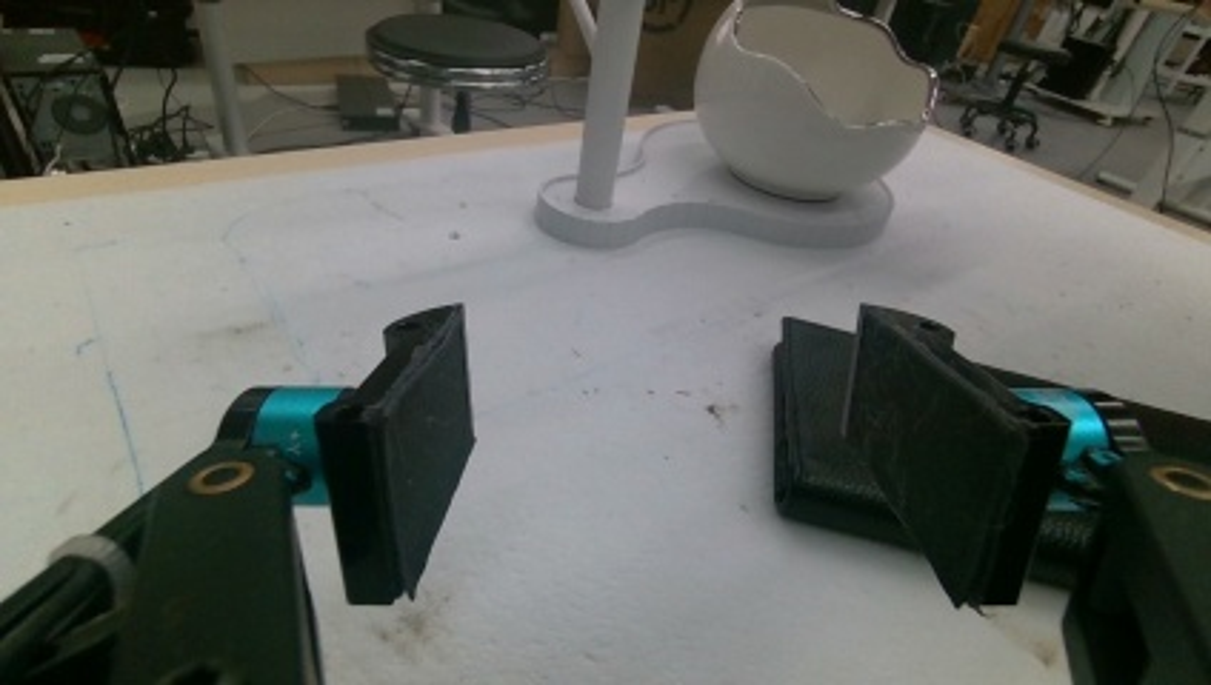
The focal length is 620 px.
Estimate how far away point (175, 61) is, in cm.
205.0
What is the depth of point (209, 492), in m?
0.064
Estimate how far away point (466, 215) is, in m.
0.324
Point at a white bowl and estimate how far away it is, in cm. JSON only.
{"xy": [804, 127], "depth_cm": 32.1}
